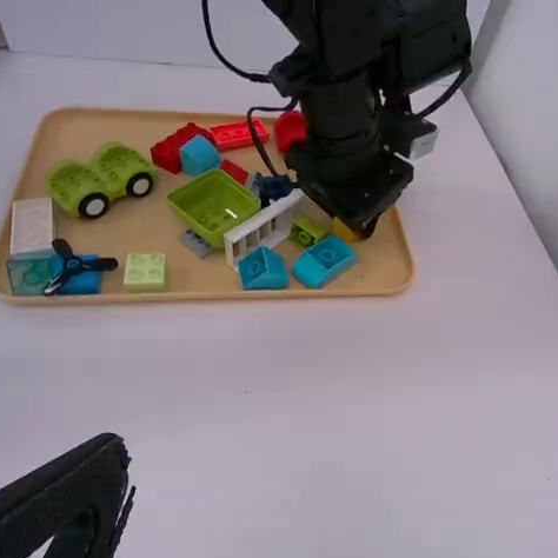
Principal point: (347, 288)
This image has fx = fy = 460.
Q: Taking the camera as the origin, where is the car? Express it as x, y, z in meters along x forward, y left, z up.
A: 0.426, 0.244, 0.090
